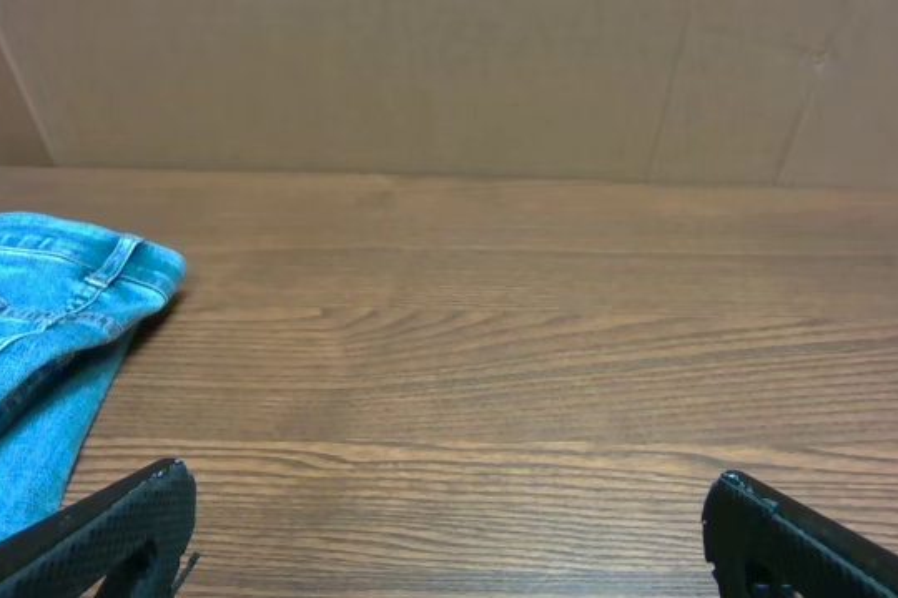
Only counting the approach direction, the cloth near (x=44, y=284) is forward of the fingertip plane by 22.5 cm.
Measured from the fingertips, the waistband near (x=22, y=231) is 38.6 cm away.
Measured sideways from the fingers, the position of the cloth near (x=44, y=284) is 24.9 cm left.
